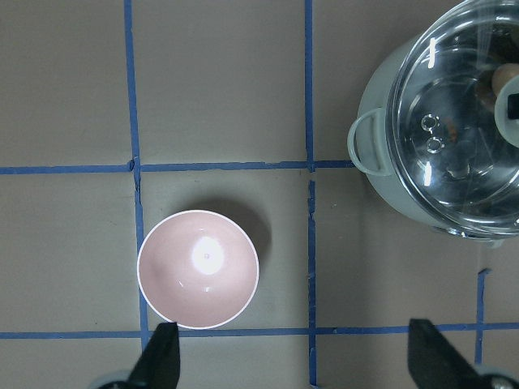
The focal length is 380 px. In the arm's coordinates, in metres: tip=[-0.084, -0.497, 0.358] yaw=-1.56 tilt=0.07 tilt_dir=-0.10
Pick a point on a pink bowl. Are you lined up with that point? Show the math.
Pink bowl: at (197, 263)
Spot straight below the gripper: (271, 225)
Error right in the picture ≈ -0.104 m
Error up in the picture ≈ -0.050 m
Picture right, in the arm's axes = (cos(yaw), sin(yaw)) = (cos(-1.56), sin(-1.56)) = (0.011, -1.000)
Picture up, in the arm's axes = (-sin(yaw), cos(yaw)) = (1.000, 0.011)
Move = error right × picture right + error up × picture up = -0.104 × (0.011, -1.000) + (-0.050) × (1.000, 0.011) = (-0.051, 0.103) m
Goal = tip + move = (-0.084, -0.497) + (-0.051, 0.103) = (-0.135, -0.394) m
Distance to move = √((-0.051)² + 0.103²) = 0.115 m
Lined up (within 0.02 m)? 0.115 ≥ 0.02, so no
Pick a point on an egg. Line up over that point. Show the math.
Egg: at (507, 70)
Spot straight below the gripper: (271, 225)
Error right in the picture ≈ 0.278 m
Error up in the picture ≈ 0.185 m
Picture right, in the arm's axes = (cos(yaw), sin(yaw)) = (cos(-1.56), sin(-1.56)) = (0.011, -1.000)
Picture up, in the arm's axes = (-sin(yaw), cos(yaw)) = (1.000, 0.011)
Move = error right × picture right + error up × picture up = 0.278 × (0.011, -1.000) + 0.185 × (1.000, 0.011) = (0.188, -0.276) m
Goal = tip + move = (-0.084, -0.497) + (0.188, -0.276) = (0.104, -0.773) m
Distance to move = √(0.188² + (-0.276)²) = 0.334 m
Already lined up (within 0.02 m)? 0.334 ≥ 0.02, so no
